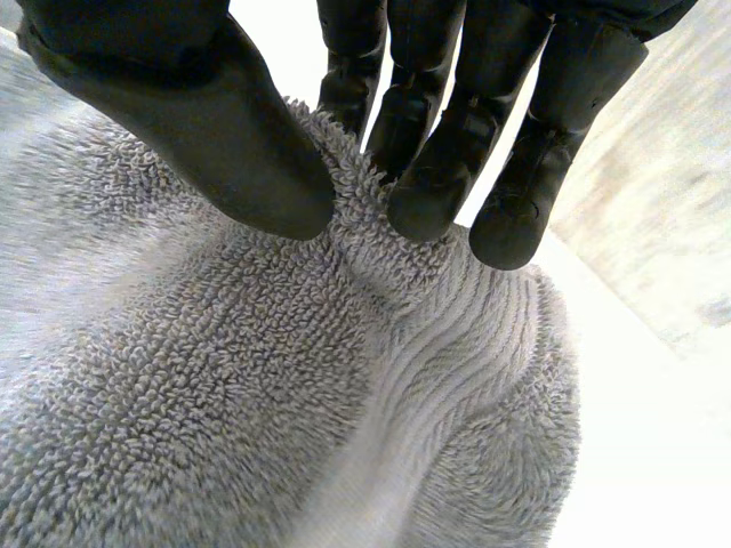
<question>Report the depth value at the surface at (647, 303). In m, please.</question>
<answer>It's roughly 0.499 m from the lens.</answer>
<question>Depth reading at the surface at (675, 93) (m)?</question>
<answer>0.463 m, roughly.</answer>
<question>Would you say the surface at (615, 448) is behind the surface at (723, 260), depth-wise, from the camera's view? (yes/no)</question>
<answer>No</answer>
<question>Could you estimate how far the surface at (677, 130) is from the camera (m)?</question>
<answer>Approximately 0.464 m.</answer>
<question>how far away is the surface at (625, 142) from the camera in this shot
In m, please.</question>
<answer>It's roughly 0.501 m from the lens.</answer>
